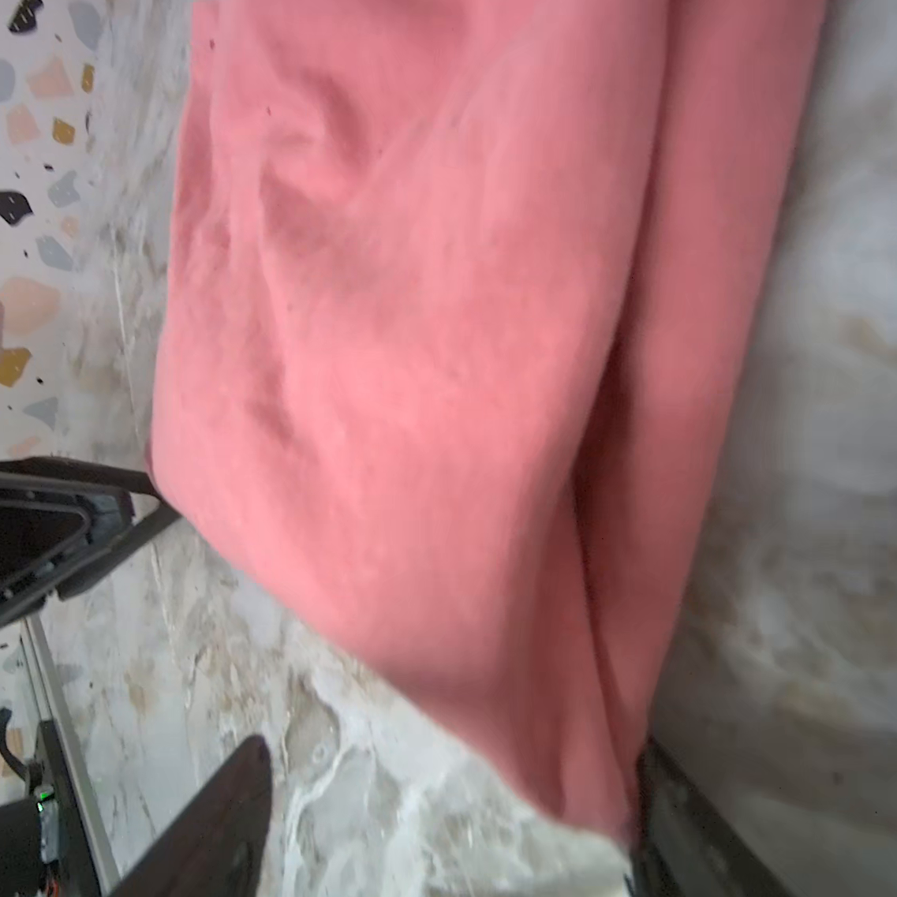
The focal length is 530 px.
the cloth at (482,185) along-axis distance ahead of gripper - 3.5 centimetres
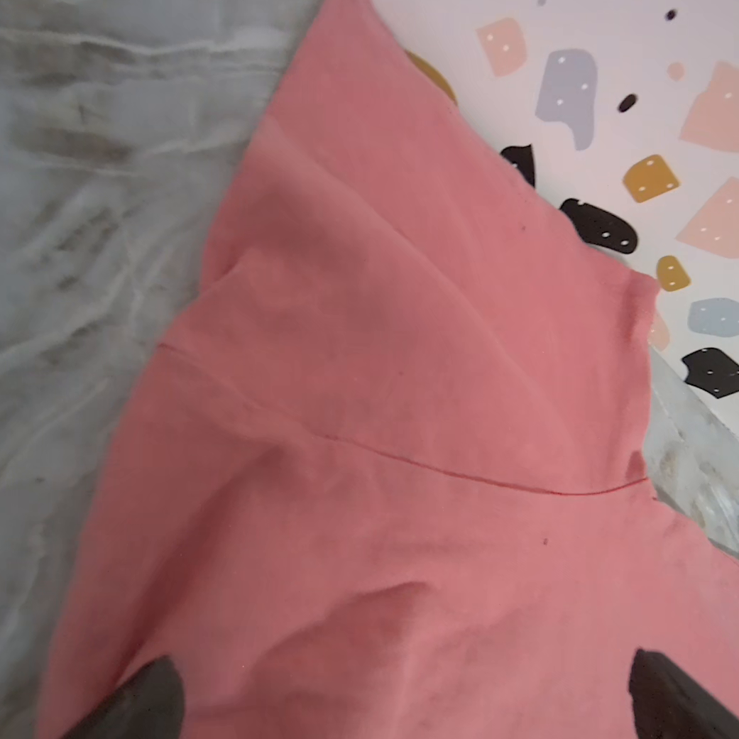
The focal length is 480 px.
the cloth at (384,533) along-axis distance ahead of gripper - 4.8 centimetres
